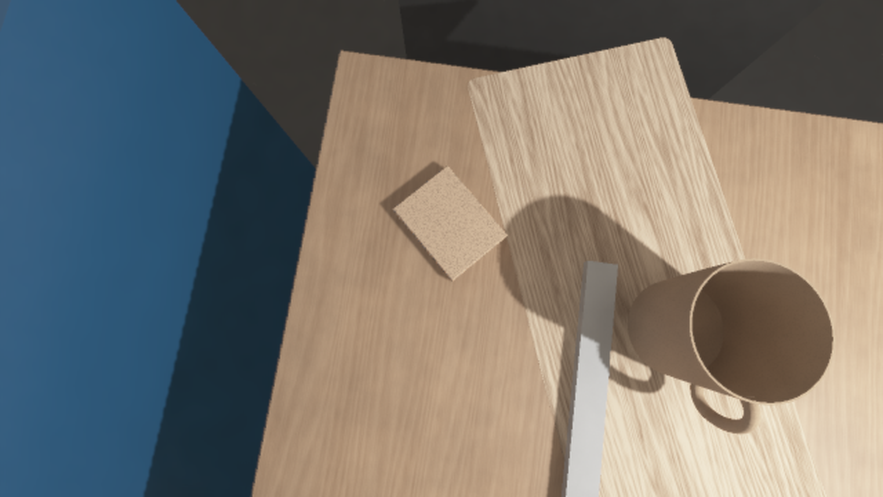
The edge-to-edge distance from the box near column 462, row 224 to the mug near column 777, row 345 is 130mm.
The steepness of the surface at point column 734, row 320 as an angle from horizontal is 87 deg.
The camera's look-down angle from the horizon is 81 deg.
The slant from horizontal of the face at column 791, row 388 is 89 deg.
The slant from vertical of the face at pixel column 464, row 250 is 90 deg.
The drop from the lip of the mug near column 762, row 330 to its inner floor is 110mm.
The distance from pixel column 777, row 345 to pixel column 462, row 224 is 264mm.
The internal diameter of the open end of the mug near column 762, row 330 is 93mm.
